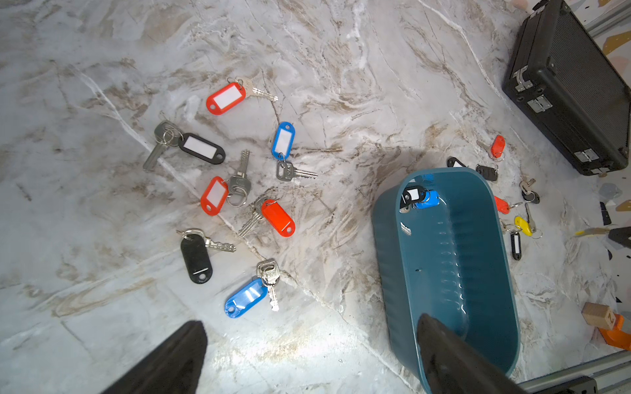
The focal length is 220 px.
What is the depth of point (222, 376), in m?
0.225
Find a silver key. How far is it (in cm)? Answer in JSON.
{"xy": [288, 171], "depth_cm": 27.1}
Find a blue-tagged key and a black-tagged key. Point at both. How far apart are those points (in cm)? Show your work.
Blue-tagged key: at (253, 293), depth ≈ 24.1 cm
Black-tagged key: at (194, 245), depth ≈ 22.6 cm
Difference across the image ≈ 7.6 cm
Depth difference = 24.1 - 22.6 = 1.5 cm
Straight-line distance = √(difference across the image² + depth difference²) = √(7.6² + 1.5²) = 7.7 cm
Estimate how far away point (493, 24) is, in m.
0.457
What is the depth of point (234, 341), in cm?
23.2
